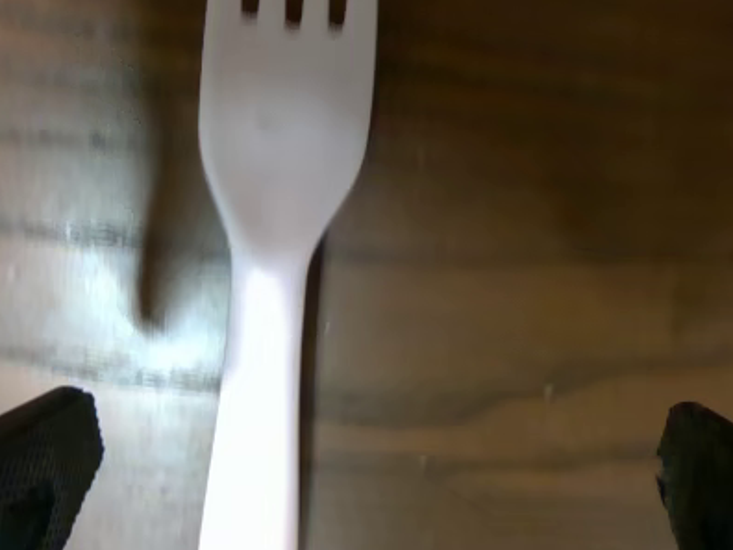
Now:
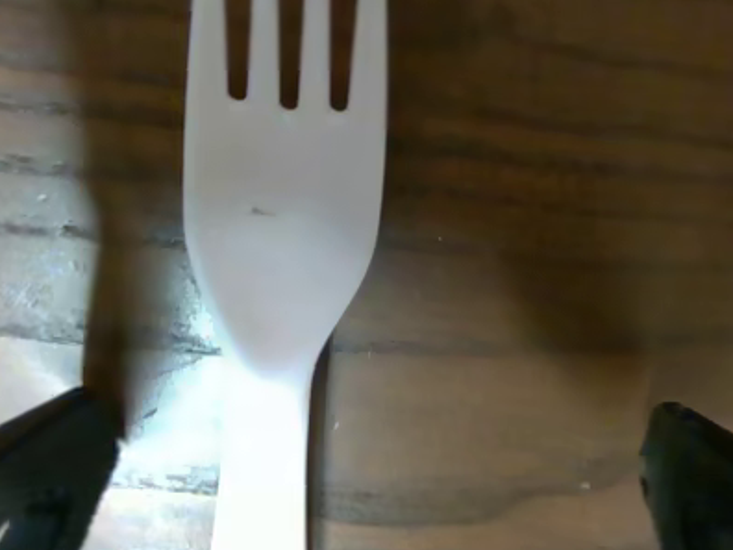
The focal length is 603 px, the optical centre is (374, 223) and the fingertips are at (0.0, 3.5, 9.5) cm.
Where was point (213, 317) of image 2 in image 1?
[224, 219]
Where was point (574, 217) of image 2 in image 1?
[539, 136]
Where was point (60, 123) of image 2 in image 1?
[95, 42]
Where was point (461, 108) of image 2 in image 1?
[440, 37]
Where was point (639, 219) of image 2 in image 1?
[597, 138]
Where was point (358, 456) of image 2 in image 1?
[345, 359]
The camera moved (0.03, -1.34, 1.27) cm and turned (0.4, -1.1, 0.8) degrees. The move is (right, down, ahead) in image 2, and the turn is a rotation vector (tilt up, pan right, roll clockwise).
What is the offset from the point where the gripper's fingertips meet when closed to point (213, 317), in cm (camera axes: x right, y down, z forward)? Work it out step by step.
Same point in image 1: (224, 219)
Lens distortion: small
Corrected for the turn = (224, 219) rotated by (-0.4, 1.1, -0.8) degrees = (236, 225)
Parallax in y = 225 - 317 = -92 px
Pixels from centre = 225 - 223 = 2 px
Depth = (focal length * move down - pixels from centre * move ahead) / parallax = (603 * (-1.34) - 2 * 1.27) / (-92) = (-808.02 - 2.54) / (-92) = -810.56 / (-92) = 8.8 cm
Right of the camera = (x - centre x) * depth / focal length = (213 - 374) * 8.8 / 603 = -2.3 cm
Down from the camera = (y - centre y) * depth / focal length = (317 - 223) * 8.8 / 603 = 1.4 cm
Offset = (right, down, depth) - fingertips = (-2.3, 1.4, 8.8) - (0.0, 3.5, 9.5) = (-2.3, -2.1, -0.7) cm
Is that point where the fingertips would close? no
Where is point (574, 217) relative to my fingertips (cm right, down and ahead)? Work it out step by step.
Same point in image 1: (539, 136)
Lens distortion: small
Corrected for the turn = (539, 136) rotated by (-0.4, 1.1, -0.8) degrees = (550, 137)
Parallax in y = 137 - 217 = -80 px
Pixels from centre = 137 - 223 = -86 px
Depth = (focal length * move down - pixels from centre * move ahead) / parallax = (603 * (-1.34) - (-86) * 1.27) / (-80) = (-808.02 - (-109.22)) / (-80) = -698.8 / (-80) = 8.7 cm
Right of the camera = (x - centre x) * depth / focal length = (574 - 374) * 8.7 / 603 = 2.9 cm
Down from the camera = (y - centre y) * depth / focal length = (217 - 223) * 8.7 / 603 = -0.1 cm
Offset = (right, down, depth) - fingertips = (2.9, -0.1, 8.7) - (0.0, 3.5, 9.5) = (2.9, -3.6, -0.8) cm
Is that point where the fingertips would close? no
